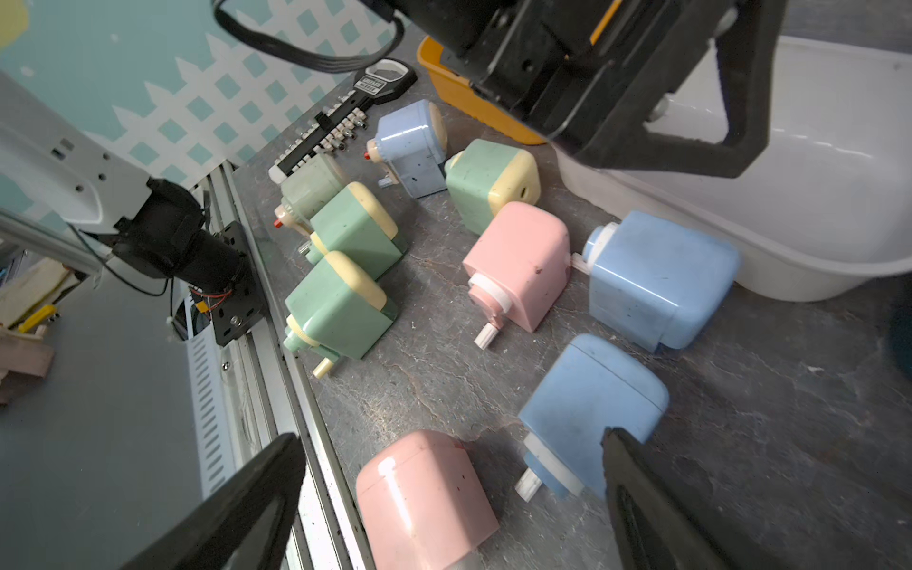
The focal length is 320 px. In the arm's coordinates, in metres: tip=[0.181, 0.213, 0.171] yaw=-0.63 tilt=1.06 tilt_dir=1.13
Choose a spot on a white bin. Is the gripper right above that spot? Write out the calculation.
White bin: at (815, 212)
Going straight down, the gripper lands at: (520, 478)
Offset right in the picture ≈ 0.234 m
Offset up in the picture ≈ 0.158 m
Picture right, in the arm's axes = (cos(yaw), sin(yaw)) = (cos(-0.63), sin(-0.63)) = (0.808, -0.589)
Picture up, in the arm's axes = (-sin(yaw), cos(yaw)) = (0.589, 0.808)
Move = offset right × picture right + offset up × picture up = 0.234 × (0.808, -0.589) + 0.158 × (0.589, 0.808) = (0.282, -0.010) m
Target = tip + move = (0.181, 0.213) + (0.282, -0.010) = (0.463, 0.203) m
Distance to move = √(0.282² + (-0.010)²) = 0.282 m
Lined up (within 0.02 m)? 0.282 ≥ 0.02, so no
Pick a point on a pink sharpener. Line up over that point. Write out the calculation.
Pink sharpener: at (517, 260)
Going straight down, the gripper lands at: (520, 478)
Offset right in the picture ≈ 0.020 m
Offset up in the picture ≈ 0.117 m
Picture right, in the arm's axes = (cos(yaw), sin(yaw)) = (cos(-0.63), sin(-0.63)) = (0.808, -0.589)
Picture up, in the arm's axes = (-sin(yaw), cos(yaw)) = (0.589, 0.808)
Move = offset right × picture right + offset up × picture up = 0.020 × (0.808, -0.589) + 0.117 × (0.589, 0.808) = (0.085, 0.083) m
Target = tip + move = (0.181, 0.213) + (0.085, 0.083) = (0.266, 0.296) m
Distance to move = √(0.085² + 0.083²) = 0.119 m
Lined up to begin with (within 0.02 m)? 0.119 ≥ 0.02, so no
